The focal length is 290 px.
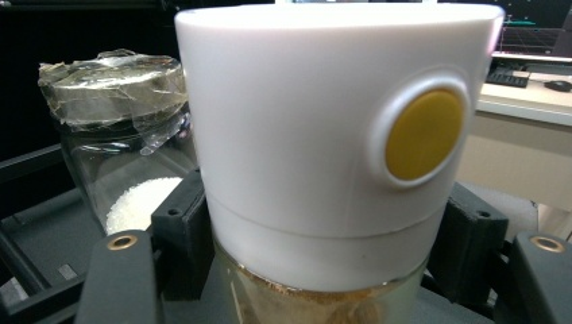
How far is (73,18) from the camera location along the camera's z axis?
101.6cm

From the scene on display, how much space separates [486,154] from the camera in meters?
1.29

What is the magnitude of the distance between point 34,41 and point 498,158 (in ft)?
5.89

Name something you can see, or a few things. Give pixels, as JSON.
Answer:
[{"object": "yellow button", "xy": [424, 135]}, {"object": "jar", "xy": [324, 168]}]

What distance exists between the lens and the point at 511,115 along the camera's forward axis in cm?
116.9

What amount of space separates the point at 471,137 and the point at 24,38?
1704 mm

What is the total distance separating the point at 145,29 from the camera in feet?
4.09

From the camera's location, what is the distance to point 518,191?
1273mm

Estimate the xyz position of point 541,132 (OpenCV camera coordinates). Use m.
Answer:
(1.006, -0.113, 1.143)

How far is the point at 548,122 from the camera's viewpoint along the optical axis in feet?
3.67

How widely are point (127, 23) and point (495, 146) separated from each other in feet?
5.32

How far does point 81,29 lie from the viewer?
104.1 centimetres

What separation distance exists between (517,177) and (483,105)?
1.147ft

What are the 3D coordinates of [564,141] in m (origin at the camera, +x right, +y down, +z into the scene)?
(1.066, -0.079, 1.114)

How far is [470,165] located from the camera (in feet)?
4.42
